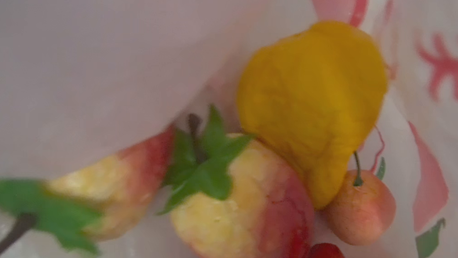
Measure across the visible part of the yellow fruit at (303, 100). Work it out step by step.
True size ≈ 5.7 cm
Opposite edges: (245, 68), (367, 135)
Apparent size = √((367 − 245)² + (135 − 68)²) = 139 px
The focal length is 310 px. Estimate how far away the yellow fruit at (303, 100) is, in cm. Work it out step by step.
Depth = focal length × true size ÷ apparent size = 310 × 5.7 ÷ 139 = 12.7 cm
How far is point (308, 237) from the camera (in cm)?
13.3
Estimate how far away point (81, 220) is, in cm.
9.5
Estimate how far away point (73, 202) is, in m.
0.10
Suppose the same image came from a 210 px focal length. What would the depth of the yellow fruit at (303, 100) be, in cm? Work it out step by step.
Depth = focal length × true size ÷ apparent size = 210 × 5.7 ÷ 139 = 8.6 cm
